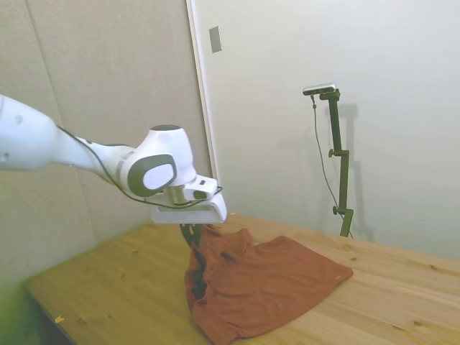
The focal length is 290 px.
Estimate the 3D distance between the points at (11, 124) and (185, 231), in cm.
45.8
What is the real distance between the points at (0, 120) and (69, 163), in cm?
17.0
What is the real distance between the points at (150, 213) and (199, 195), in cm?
16.2
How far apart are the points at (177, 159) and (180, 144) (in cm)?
3.2
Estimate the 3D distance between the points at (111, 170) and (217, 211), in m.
0.26
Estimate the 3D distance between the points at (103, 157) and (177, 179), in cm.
16.8
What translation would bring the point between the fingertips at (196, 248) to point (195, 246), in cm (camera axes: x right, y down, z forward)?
-0.2, -1.0, -1.7
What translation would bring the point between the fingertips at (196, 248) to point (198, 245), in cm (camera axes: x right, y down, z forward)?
0.6, -1.3, -2.1
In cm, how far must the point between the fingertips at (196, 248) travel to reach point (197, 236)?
5.4
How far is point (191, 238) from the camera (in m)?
0.76
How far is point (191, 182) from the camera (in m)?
0.67
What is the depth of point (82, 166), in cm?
60.0
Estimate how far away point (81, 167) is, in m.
0.60
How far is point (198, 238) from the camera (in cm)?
75.5
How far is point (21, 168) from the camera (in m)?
0.44
